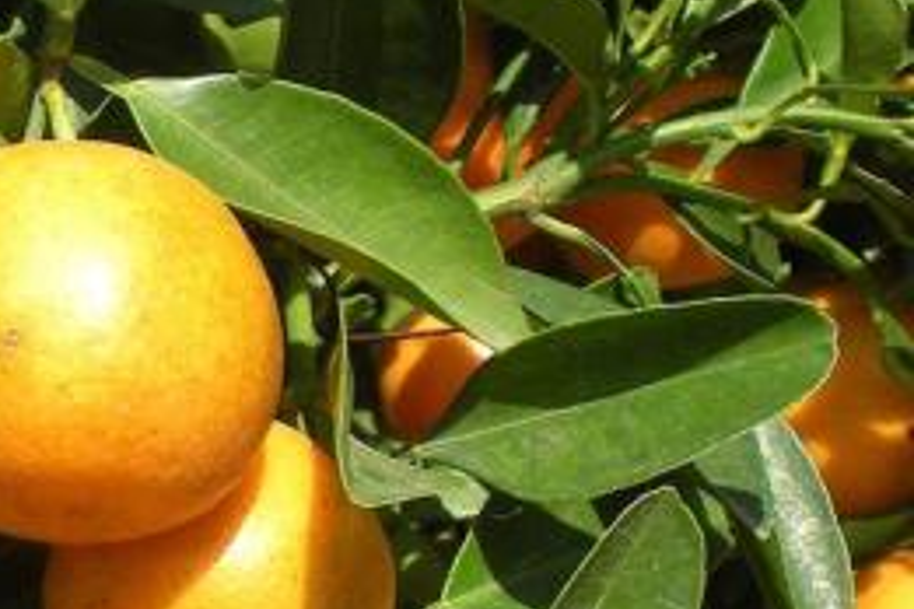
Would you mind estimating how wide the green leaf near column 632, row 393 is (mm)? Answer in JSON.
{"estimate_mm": 21}

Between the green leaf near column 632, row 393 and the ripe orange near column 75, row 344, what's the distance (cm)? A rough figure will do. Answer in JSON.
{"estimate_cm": 8}

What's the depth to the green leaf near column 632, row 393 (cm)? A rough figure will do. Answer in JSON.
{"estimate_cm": 43}

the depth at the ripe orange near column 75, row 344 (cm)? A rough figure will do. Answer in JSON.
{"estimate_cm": 39}

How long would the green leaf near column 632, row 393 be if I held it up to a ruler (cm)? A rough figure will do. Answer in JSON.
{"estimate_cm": 5}

